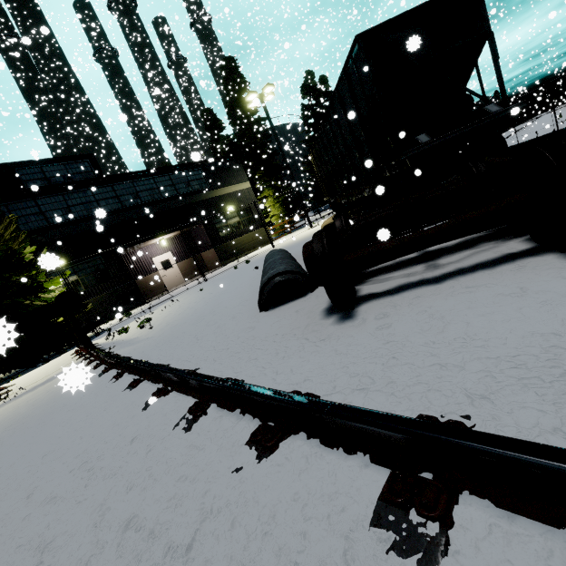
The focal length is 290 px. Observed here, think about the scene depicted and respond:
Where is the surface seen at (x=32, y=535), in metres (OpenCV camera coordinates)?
(-1.49, 1.50, 1.71)

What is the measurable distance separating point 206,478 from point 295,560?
709 millimetres

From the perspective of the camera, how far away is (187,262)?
22.0 m

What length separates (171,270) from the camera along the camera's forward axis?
21.2 m

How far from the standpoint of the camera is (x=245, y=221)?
24004 millimetres

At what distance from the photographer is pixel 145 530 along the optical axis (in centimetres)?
142

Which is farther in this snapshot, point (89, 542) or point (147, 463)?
point (147, 463)

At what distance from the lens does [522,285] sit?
2344mm

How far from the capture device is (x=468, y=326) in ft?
6.87

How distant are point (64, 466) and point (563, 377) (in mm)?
3411

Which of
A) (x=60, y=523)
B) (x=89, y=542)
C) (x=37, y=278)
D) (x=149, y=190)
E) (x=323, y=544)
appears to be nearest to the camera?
(x=323, y=544)

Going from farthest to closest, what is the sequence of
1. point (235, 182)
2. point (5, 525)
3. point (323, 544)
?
point (235, 182), point (5, 525), point (323, 544)

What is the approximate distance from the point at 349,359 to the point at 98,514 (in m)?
1.80

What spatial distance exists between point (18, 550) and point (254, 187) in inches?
1441

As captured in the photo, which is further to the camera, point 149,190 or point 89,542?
point 149,190

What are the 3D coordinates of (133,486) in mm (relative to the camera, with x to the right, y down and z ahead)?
(-918, 1252, 1779)

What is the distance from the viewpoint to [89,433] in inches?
108

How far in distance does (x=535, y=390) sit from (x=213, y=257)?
71.4ft

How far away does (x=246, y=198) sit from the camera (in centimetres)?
2423

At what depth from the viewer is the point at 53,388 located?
17.2ft

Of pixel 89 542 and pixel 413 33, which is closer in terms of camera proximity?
pixel 89 542

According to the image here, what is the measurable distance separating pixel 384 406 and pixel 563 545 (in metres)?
0.77

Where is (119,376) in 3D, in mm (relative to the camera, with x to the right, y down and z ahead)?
(-2278, 1305, 4029)
